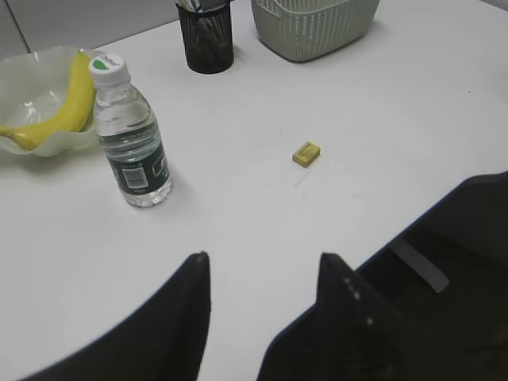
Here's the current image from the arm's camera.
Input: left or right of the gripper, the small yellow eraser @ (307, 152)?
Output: Right.
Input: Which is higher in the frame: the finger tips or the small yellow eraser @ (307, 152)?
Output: The small yellow eraser @ (307, 152).
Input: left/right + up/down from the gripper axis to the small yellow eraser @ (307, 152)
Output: Right 6.2 centimeters, then down 7.6 centimeters.
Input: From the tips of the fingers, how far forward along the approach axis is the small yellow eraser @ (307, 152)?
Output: 36.5 centimeters.
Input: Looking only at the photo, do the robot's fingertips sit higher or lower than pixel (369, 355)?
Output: Higher.
